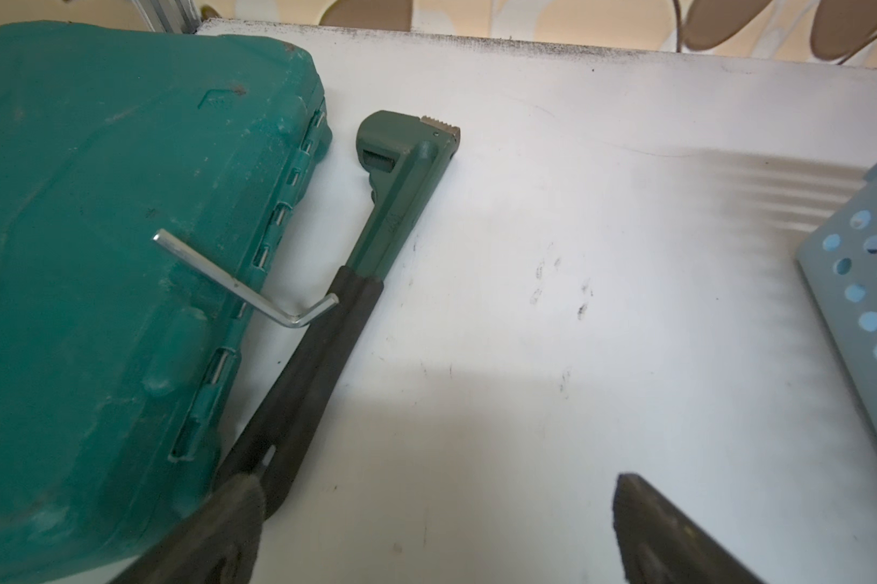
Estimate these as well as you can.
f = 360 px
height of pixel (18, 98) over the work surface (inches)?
roughly 2.3 inches

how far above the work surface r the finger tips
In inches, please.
roughly 2.2 inches

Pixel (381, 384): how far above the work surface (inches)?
roughly 0.0 inches

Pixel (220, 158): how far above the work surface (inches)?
roughly 2.2 inches

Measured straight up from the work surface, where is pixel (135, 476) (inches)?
roughly 1.6 inches

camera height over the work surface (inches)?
roughly 6.4 inches

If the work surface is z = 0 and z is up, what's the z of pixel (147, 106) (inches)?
roughly 2.2 inches

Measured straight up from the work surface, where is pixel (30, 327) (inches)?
roughly 2.2 inches

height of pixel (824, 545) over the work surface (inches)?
roughly 0.0 inches

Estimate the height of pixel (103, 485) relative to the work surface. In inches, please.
roughly 1.9 inches

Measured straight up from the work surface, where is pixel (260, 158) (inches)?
roughly 1.9 inches

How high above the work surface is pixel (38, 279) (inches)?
roughly 2.2 inches

